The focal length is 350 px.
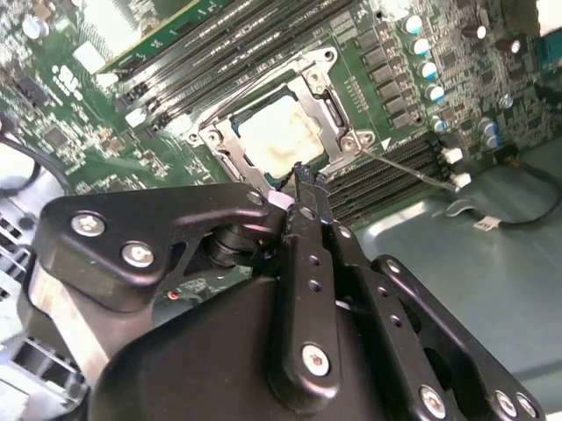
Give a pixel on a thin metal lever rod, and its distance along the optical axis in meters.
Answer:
(417, 174), 0.232 meters

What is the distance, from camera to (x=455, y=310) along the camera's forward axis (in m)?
0.178

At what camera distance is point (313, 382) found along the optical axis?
2.26 inches

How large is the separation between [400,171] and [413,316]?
0.475 ft

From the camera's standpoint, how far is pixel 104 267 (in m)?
0.064

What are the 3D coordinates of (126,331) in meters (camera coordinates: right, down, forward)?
(-0.029, 0.023, 0.065)

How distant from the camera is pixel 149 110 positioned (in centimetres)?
19.8

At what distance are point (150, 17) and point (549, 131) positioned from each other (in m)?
0.247

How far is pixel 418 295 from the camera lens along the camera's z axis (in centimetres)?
10.7

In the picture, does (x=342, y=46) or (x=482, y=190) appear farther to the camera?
(x=482, y=190)

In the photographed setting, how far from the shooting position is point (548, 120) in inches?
8.47

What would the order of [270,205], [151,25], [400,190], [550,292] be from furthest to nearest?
[400,190] → [151,25] → [550,292] → [270,205]

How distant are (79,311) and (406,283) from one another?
90 mm

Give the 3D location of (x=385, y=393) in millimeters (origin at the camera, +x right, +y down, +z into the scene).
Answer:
(21, 36, 68)

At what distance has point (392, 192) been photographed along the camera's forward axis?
240 mm

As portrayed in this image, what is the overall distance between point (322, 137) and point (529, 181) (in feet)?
0.417

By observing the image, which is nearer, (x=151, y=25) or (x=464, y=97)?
(x=151, y=25)

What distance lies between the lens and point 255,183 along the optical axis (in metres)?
0.228
